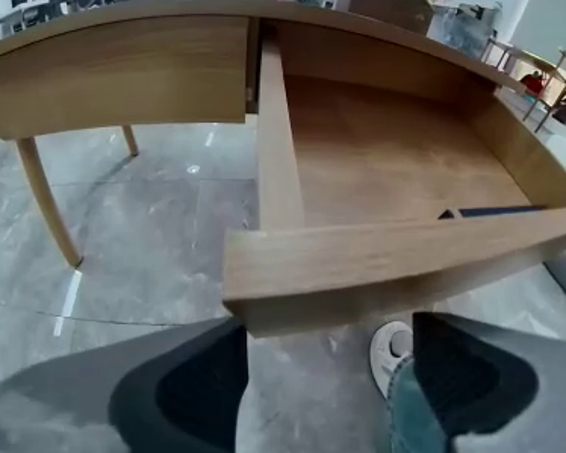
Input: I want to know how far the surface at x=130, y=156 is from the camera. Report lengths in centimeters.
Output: 69.8
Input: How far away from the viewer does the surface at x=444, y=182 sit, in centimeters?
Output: 19.1
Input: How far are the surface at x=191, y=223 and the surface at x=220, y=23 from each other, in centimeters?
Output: 45.1
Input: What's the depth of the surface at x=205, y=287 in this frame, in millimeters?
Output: 456
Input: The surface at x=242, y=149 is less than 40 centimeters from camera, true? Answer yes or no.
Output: No.
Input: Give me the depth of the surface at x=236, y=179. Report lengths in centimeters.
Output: 65.7
